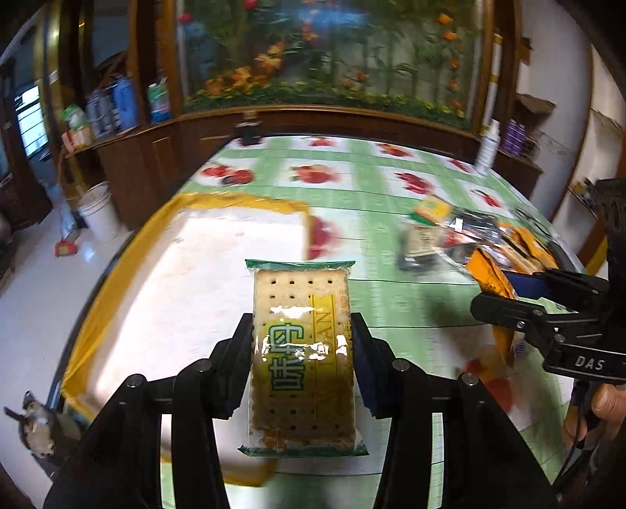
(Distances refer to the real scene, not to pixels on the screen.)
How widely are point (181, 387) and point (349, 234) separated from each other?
0.276 metres

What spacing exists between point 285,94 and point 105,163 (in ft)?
3.994

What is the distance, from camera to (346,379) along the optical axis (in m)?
0.094

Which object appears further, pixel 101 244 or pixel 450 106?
pixel 101 244

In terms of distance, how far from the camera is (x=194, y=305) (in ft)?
0.737

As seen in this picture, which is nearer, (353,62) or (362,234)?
(362,234)

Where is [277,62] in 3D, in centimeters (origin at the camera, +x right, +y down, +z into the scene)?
(-11.8, -99.1, 93.1)

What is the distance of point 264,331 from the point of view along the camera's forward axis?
10.4 centimetres

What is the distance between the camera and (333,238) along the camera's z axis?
0.304 m

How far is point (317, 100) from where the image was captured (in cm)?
109.8

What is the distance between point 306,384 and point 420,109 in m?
1.489

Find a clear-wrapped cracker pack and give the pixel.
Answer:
(303, 352)

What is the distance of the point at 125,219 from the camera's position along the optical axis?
141.4 cm

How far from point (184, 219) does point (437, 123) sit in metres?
1.410

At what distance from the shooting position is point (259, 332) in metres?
0.103

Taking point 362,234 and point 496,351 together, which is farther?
point 362,234

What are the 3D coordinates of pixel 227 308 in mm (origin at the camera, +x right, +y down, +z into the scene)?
(-71, 51, 224)

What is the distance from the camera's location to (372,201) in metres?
0.369

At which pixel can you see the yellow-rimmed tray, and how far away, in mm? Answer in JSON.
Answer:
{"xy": [188, 243], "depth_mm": 289}
